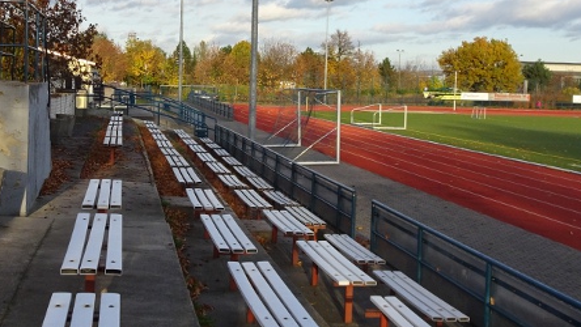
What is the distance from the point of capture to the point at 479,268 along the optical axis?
25.0ft

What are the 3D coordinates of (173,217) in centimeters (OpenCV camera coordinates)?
(-182, 84, 1169)

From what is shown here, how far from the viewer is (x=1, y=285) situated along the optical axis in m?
6.24

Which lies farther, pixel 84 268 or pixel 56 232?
pixel 56 232

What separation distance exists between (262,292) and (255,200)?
6027mm

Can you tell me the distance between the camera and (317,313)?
7.65 m

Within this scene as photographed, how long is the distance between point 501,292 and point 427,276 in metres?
1.76

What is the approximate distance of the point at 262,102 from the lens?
69.1 meters

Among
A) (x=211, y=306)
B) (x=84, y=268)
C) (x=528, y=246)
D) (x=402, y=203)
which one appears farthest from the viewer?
(x=402, y=203)

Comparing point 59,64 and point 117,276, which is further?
point 59,64

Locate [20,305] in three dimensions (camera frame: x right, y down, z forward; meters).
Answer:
(-2.10, 1.11, 5.78)

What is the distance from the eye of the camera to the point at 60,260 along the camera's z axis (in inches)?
287

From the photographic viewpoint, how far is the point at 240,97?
6911cm

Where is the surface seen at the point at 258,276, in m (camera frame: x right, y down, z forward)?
(-0.30, 1.02, 6.93)

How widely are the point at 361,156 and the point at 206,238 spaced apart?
63.4 feet

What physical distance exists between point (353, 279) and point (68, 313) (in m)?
2.83

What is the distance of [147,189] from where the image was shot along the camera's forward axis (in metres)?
13.0

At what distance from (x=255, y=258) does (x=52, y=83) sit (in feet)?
56.1

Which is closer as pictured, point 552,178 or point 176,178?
point 176,178

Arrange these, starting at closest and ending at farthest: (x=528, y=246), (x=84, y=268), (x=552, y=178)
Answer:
1. (x=84, y=268)
2. (x=528, y=246)
3. (x=552, y=178)

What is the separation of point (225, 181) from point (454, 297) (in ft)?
23.2

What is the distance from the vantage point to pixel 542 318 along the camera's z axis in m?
6.50

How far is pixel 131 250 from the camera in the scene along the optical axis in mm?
8102
